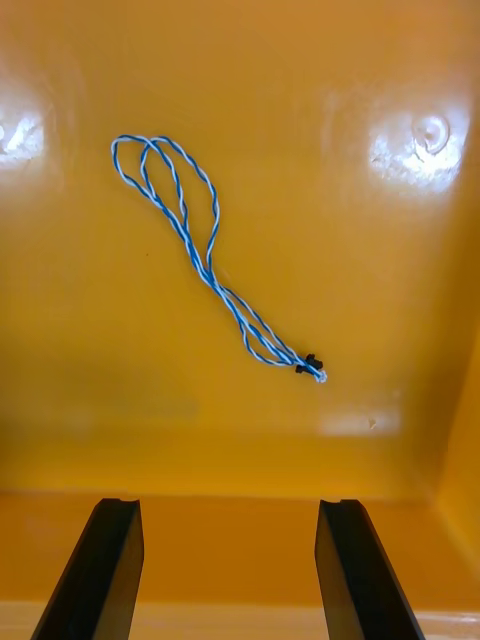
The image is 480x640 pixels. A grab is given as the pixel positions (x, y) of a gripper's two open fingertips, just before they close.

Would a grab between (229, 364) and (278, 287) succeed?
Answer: Yes

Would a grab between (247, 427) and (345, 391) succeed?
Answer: No

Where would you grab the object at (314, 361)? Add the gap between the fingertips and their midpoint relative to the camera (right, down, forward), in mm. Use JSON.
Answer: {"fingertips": [[249, 376], [294, 315]], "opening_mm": 42, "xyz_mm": [21, 14, 210]}

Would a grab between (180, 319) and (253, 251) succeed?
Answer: Yes

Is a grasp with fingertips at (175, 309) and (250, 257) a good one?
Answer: Yes

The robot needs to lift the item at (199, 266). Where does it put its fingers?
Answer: [[174, 291], [239, 255]]

